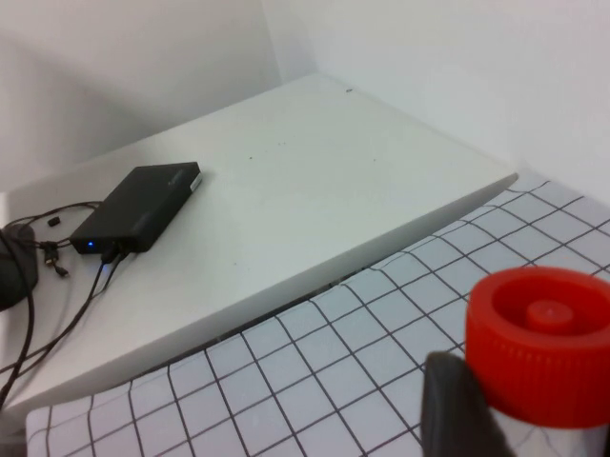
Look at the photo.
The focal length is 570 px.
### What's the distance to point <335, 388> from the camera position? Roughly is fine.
50 centimeters, roughly.

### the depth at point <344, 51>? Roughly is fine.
It's roughly 103 centimeters from the lens.

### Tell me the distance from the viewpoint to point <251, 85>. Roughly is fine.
That's 138 centimeters.

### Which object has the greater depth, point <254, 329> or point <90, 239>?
The farther one is point <90, 239>.

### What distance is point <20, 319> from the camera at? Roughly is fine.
Somewhere near 72 centimeters.

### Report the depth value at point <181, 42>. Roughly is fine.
Approximately 128 centimeters.

